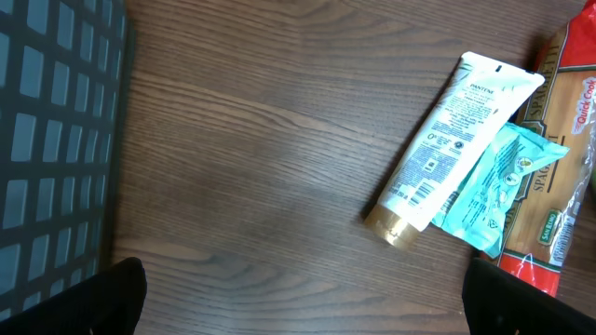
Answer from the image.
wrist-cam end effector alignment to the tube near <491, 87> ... right: 18.4 cm; up: 1.6 cm
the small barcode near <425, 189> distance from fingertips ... 21.1 cm
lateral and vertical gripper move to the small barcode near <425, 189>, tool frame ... right: 11.4 cm; down: 6.4 cm
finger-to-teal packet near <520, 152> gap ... 28.0 cm
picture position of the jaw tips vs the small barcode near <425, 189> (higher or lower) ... lower
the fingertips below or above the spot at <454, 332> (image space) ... above
